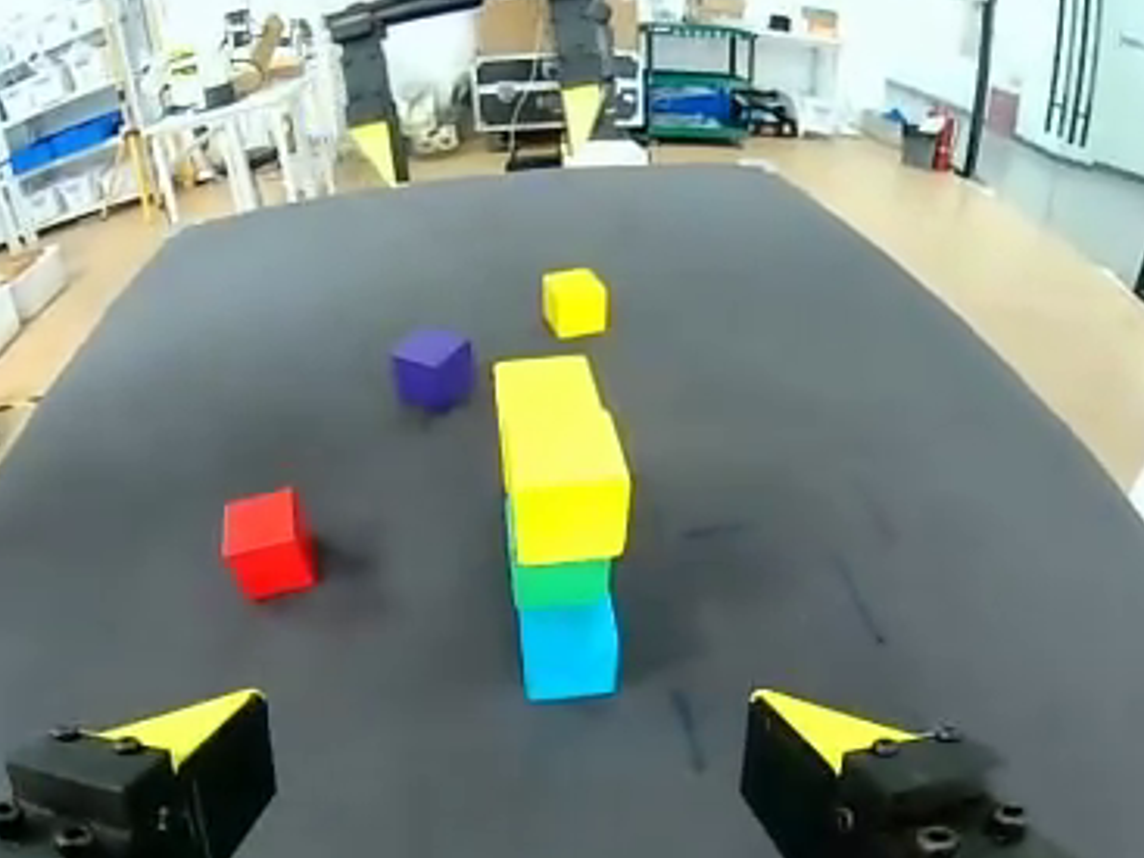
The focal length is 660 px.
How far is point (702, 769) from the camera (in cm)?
19.2
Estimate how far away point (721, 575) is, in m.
0.252
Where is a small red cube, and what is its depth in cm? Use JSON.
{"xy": [266, 541], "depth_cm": 23.8}
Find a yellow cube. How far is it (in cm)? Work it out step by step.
Location: (562, 463)
Edge pixels: (562, 415), (573, 558)
Size in pixels = √((573 − 562)² + (558 − 415)²) = 143 px
True size ≈ 3.9 cm
Depth = focal length × true size ÷ size in pixels = 660 × 3.9 ÷ 143 = 18.0 cm
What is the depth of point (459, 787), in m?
0.192
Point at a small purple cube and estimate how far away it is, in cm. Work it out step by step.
Location: (431, 360)
Edge pixels: (433, 329), (433, 410)
Size in pixels = 410 − 329 = 81 px
True size ≈ 4.3 cm
Depth = focal length × true size ÷ size in pixels = 660 × 4.3 ÷ 81 = 35.0 cm
